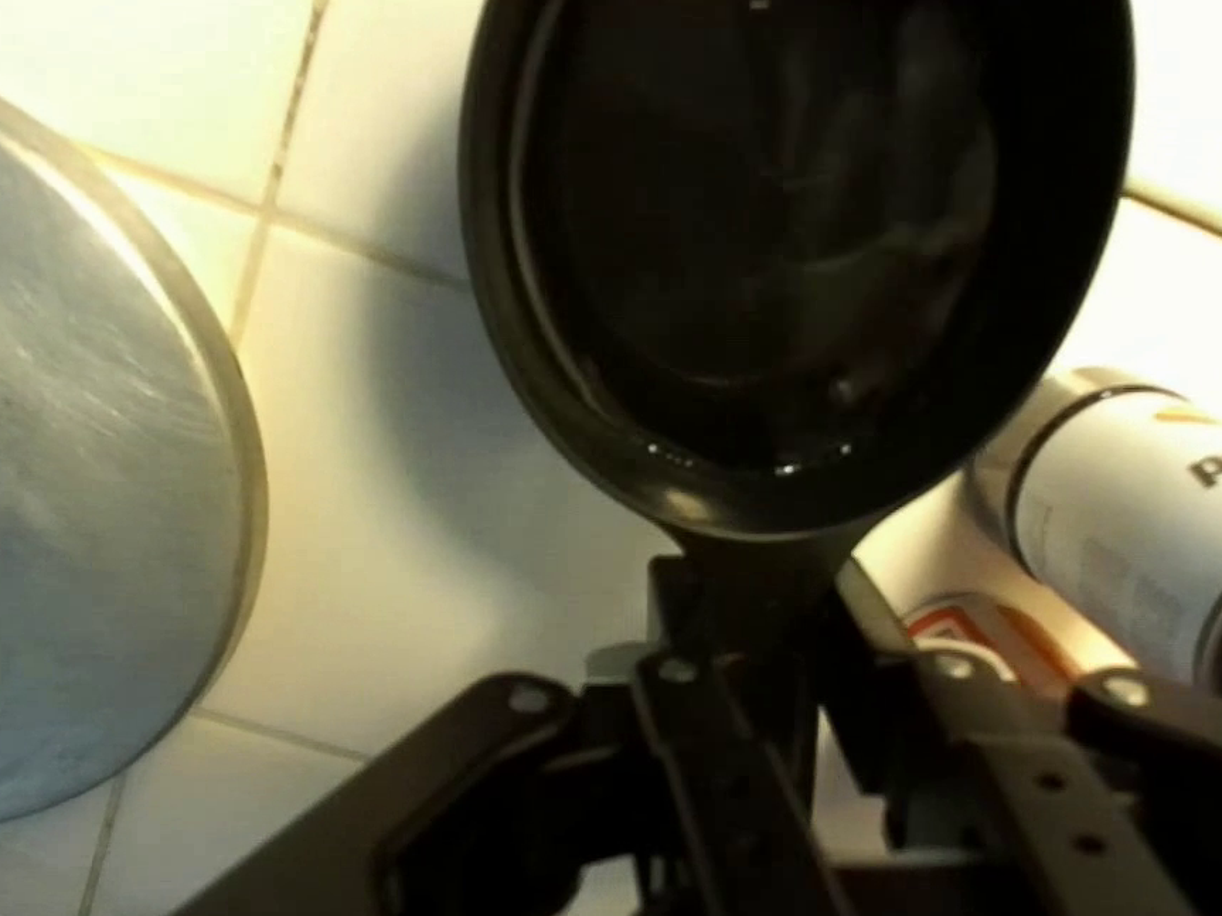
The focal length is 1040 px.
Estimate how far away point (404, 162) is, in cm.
19.3
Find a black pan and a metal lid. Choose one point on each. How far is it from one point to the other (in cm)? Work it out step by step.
Black pan: at (796, 252), depth ~ 16.7 cm
Metal lid: at (14, 409), depth ~ 18.0 cm
Offset across the image ~ 13.5 cm
Depth offset = 18.0 - 16.7 = 1.3 cm
Total distance = sqrt(offset across the image**2 + depth offset**2) = sqrt(13.5**2 + 1.3**2) = 13.6 cm
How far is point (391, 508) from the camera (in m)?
0.218
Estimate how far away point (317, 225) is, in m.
0.196
